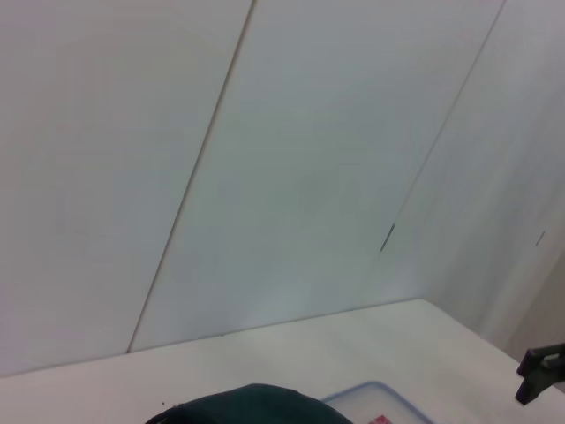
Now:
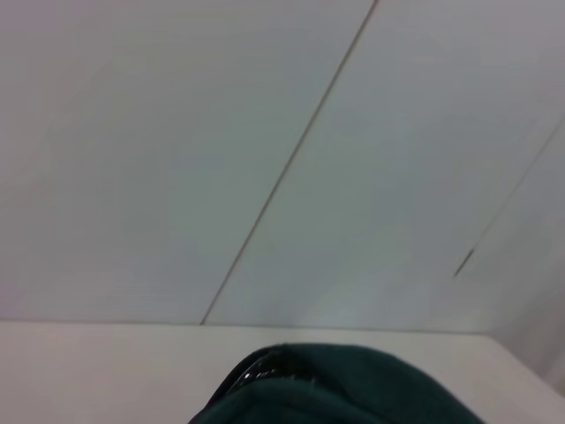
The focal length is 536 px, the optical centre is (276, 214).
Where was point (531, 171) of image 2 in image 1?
[436, 143]
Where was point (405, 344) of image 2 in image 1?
[341, 325]
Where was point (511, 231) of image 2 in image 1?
[427, 201]
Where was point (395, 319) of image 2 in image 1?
[329, 303]
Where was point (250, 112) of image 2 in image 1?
[137, 140]
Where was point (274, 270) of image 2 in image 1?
[196, 285]
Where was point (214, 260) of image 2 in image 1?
[128, 289]
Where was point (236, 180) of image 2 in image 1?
[135, 208]
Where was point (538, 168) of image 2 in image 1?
[444, 138]
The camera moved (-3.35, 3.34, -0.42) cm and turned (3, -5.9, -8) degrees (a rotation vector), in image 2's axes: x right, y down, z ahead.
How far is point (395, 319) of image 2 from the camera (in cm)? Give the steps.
In image 1: (329, 303)
Lens distortion: small
Without the rotation = (329, 303) rotated by (-3, 5.9, 8) degrees = (371, 344)
Shift in y = 344 − 319 = 25 px
Pixels from centre = 344 − 214 = 130 px
Depth = (focal length × move down − pixels from centre × move ahead) / shift = (536 × 3.34 − 130 × (-0.42)) / 25 = (1790.24 − (-54.6)) / 25 = 1844.84 / 25 = 73.8 cm
